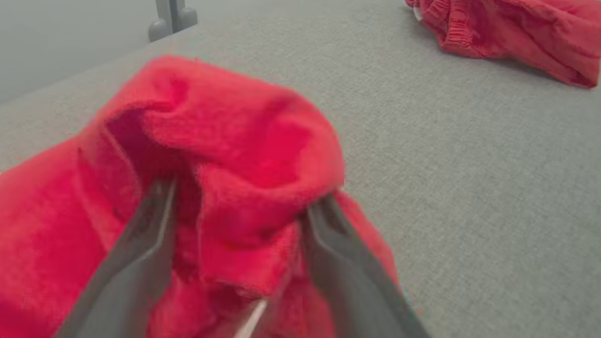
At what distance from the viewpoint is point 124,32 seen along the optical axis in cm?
60.7

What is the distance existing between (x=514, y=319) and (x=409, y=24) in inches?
11.58

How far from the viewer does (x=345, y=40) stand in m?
0.35

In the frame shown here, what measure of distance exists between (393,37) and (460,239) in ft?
0.73

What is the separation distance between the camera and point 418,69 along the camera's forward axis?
324 mm

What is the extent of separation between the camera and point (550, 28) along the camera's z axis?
308 mm

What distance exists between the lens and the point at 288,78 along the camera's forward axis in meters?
0.29

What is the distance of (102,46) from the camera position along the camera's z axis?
1.926ft

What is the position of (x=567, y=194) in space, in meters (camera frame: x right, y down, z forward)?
(0.156, 0.015, 0.246)

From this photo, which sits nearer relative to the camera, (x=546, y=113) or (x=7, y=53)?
(x=546, y=113)

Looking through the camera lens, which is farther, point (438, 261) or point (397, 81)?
point (397, 81)

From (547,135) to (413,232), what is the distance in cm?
14.7

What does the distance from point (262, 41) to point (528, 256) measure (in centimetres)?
25.4

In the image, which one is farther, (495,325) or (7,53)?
(7,53)

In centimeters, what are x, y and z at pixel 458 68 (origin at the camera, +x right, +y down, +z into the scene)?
(12.9, -8.3, 33.3)

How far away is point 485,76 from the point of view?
0.33m

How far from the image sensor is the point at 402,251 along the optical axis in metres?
0.20

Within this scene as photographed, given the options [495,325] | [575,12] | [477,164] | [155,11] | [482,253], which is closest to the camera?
[495,325]

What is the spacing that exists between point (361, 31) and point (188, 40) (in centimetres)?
16.3

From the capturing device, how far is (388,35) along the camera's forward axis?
366mm

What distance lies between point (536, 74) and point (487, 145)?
126mm

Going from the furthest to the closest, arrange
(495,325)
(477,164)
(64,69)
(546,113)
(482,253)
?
(64,69)
(546,113)
(477,164)
(482,253)
(495,325)

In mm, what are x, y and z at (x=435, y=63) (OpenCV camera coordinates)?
(112, -89, 335)
